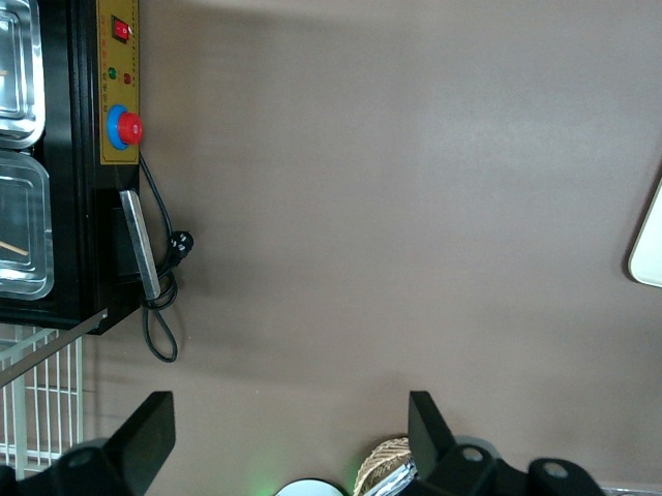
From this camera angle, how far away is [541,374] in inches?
25.16

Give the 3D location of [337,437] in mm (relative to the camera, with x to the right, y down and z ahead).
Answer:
(6, 313, 679)

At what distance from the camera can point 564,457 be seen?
708mm

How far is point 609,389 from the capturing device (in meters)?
0.64

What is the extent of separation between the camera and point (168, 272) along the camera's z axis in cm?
60.0

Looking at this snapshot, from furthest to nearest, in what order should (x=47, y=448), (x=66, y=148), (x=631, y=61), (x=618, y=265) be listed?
(x=47, y=448)
(x=618, y=265)
(x=631, y=61)
(x=66, y=148)

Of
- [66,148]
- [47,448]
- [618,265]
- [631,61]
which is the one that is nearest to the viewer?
[66,148]

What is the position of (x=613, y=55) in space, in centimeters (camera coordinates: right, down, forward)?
(36.9, -26.2, 52.7)

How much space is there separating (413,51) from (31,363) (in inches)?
23.07

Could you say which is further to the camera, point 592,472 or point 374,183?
point 592,472

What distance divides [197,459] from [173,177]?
0.48 meters

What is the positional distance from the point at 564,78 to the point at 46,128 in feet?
2.10

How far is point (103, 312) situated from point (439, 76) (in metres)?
0.54

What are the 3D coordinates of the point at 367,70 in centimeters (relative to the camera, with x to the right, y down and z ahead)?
(4.6, -24.7, 54.1)

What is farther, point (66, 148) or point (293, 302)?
point (293, 302)

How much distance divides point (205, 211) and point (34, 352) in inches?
10.70

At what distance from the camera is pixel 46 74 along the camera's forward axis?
0.42 metres

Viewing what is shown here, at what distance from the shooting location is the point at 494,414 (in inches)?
25.92

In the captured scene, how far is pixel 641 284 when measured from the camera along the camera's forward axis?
600mm

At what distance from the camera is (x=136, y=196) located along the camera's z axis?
0.51 meters

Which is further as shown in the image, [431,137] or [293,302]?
[293,302]

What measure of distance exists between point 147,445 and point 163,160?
537 mm

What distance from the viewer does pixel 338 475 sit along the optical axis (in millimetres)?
696
